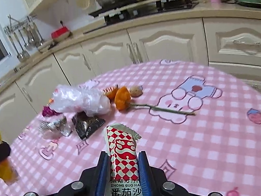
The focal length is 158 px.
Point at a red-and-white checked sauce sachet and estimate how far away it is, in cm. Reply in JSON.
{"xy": [123, 163], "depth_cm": 11.3}
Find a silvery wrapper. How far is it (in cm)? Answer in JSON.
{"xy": [57, 125], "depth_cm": 28.4}
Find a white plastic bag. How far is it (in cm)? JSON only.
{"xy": [81, 99], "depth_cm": 25.5}
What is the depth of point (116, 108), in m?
0.298
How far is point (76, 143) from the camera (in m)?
0.259
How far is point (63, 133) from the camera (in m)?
0.292
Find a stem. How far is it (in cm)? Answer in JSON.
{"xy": [164, 109], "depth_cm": 24.6}
